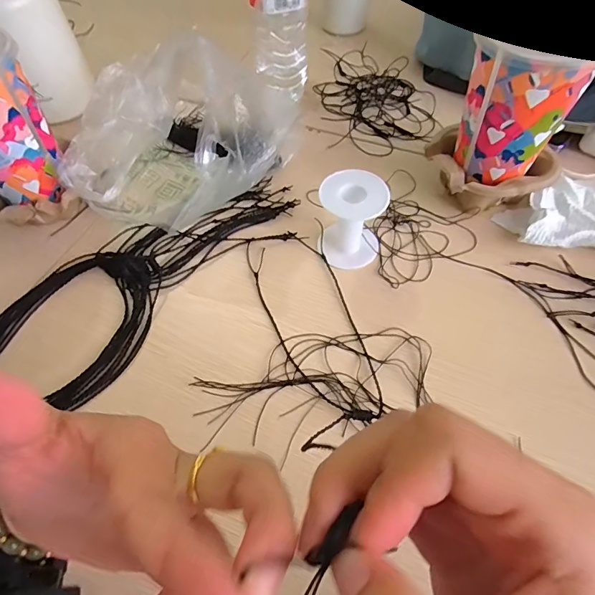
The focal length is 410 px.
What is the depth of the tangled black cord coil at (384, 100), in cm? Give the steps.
Opposite edges: (316, 95), (434, 95)
Actual span ≈ 15.0 cm
Apparent span = 434 - 316 = 118 px
Depth = focal length * actual span / apparent span = 410 * 15.0 / 118 = 52.1 cm
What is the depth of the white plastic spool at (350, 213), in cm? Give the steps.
Opposite edges: (354, 169), (354, 269)
Actual span ≈ 8.9 cm
Apparent span = 269 - 169 = 100 px
Depth = focal length * actual span / apparent span = 410 * 8.9 / 100 = 36.5 cm
